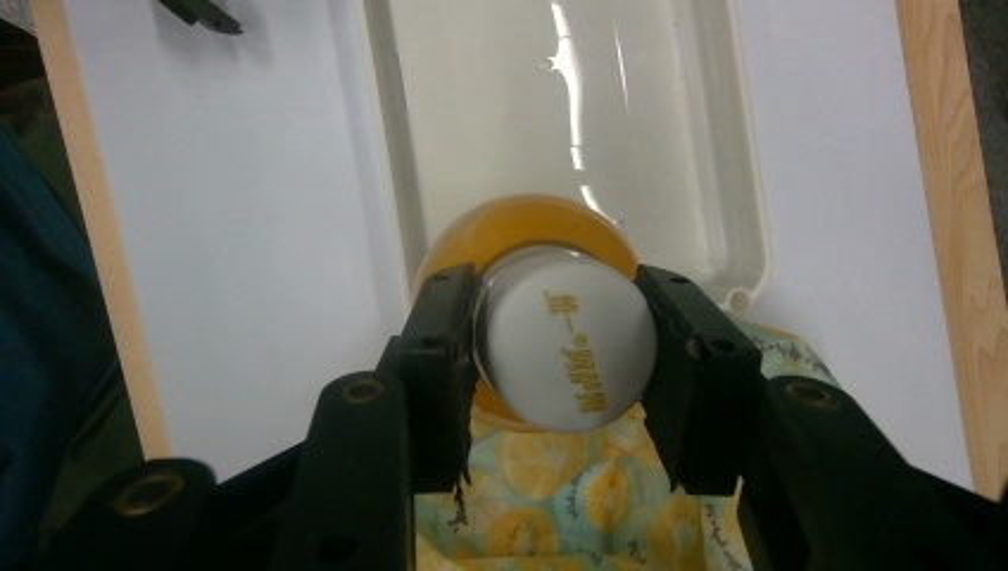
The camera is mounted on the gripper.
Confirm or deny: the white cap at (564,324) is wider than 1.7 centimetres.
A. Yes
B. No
A
